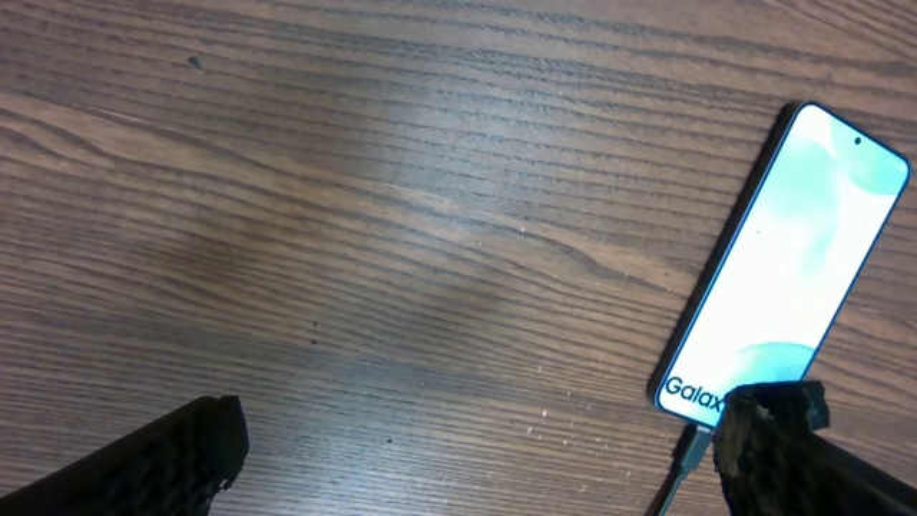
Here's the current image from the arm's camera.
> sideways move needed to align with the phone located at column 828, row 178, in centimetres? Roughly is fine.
Right 17 cm.
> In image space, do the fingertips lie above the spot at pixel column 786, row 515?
Yes.
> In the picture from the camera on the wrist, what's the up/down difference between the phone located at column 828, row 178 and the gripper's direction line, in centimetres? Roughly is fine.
Up 1 cm.
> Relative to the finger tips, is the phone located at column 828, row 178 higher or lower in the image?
Higher.
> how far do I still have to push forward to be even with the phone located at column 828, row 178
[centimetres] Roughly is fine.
Around 14 cm.
